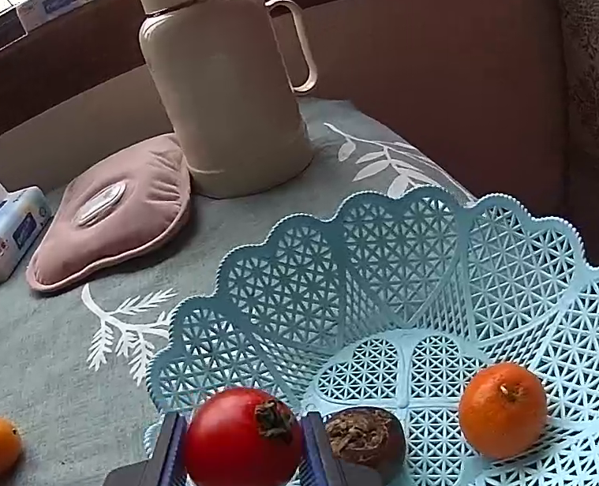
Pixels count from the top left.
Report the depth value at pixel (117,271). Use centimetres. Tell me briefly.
The range from the camera to pixel (117,271) is 38.4 cm.
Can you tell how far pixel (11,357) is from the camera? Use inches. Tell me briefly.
Along the camera's viewing axis, pixel (11,357) is 13.0 in out.
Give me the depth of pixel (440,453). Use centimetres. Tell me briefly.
Pixel (440,453) has a depth from the camera of 19.4 cm.
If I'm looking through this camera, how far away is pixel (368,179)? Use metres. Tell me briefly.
The estimated depth of pixel (368,179) from the camera is 0.395 m.
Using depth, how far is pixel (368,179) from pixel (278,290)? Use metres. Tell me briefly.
A string stretched from pixel (368,179) to pixel (278,290) would measure 0.163 m.
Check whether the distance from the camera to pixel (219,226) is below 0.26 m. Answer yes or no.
No
